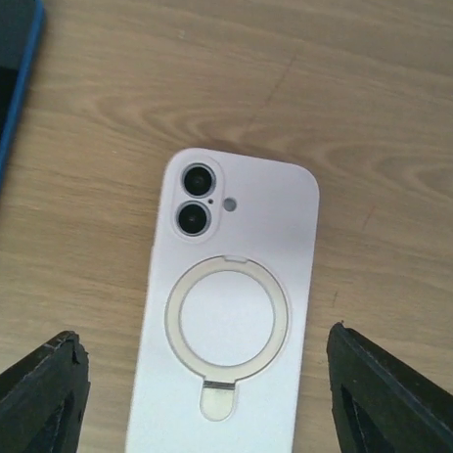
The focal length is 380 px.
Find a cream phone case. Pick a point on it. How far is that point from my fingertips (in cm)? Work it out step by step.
Where the fingertips would meet: at (208, 351), depth ≈ 9.6 cm
Cream phone case: at (220, 357), depth ≈ 17.3 cm
Ahead = object depth - fingertip depth = 17.3 - 9.6 = 7.7 cm
Right of the fingertips ≈ 0.6 cm
Down from the fingertips ≈ 3.0 cm
Straight-line distance = √(ahead² + right² + down²) = √(7.7² + 0.6² + 3.0²) = 8.3 cm
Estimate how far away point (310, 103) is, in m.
0.200
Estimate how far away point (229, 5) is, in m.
0.200
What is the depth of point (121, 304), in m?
0.182
